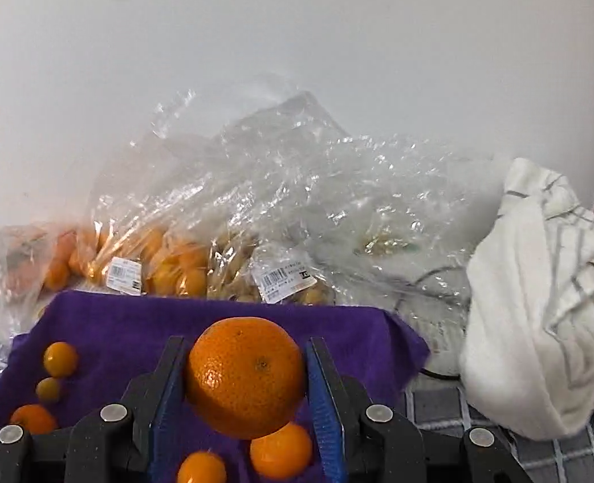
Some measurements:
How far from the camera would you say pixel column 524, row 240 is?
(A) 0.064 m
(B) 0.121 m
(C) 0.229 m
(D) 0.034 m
C
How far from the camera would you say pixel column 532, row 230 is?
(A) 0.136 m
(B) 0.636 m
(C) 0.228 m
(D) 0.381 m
C
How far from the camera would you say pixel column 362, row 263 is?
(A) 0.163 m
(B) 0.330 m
B
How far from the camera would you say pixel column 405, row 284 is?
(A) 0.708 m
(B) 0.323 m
B
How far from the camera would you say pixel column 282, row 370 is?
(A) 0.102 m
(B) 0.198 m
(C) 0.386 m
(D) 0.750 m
A
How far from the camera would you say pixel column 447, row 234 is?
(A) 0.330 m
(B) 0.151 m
A
